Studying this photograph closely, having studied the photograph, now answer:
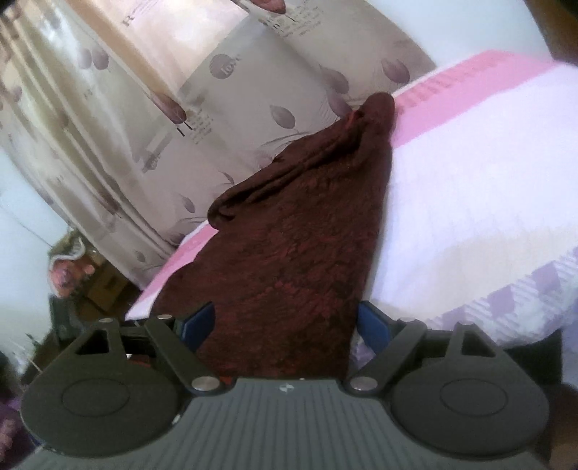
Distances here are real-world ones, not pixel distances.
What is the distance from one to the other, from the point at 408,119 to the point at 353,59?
1.018ft

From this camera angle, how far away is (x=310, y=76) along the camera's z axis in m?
0.579

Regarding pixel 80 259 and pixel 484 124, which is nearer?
pixel 484 124

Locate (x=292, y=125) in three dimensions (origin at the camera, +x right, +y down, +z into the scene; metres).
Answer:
(0.010, -0.319, 0.679)

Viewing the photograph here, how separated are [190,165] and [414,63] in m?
0.721

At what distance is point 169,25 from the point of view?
52.9 cm

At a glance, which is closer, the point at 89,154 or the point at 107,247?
the point at 89,154

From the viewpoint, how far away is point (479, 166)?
16.6cm

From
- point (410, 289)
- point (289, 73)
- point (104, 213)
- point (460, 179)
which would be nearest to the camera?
point (410, 289)

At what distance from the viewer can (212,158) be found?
0.786 meters

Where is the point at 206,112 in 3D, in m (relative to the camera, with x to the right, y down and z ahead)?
(-0.238, -0.383, 0.694)

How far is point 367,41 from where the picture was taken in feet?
1.573

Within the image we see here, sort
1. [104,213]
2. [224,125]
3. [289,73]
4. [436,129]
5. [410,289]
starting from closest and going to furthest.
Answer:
[410,289] < [436,129] < [289,73] < [224,125] < [104,213]

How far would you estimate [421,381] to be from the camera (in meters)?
0.054

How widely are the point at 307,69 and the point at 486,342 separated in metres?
0.686

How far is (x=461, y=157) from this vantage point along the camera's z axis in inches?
7.50

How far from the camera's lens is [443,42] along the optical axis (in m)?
0.427

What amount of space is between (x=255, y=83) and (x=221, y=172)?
30.1cm

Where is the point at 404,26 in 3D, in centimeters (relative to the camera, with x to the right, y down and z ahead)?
(26.9, -50.8, 43.3)

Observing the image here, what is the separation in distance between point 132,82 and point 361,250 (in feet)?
2.954

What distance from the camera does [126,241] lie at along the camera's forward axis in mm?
1074

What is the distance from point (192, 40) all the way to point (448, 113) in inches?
26.84

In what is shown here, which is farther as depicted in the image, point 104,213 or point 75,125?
point 104,213
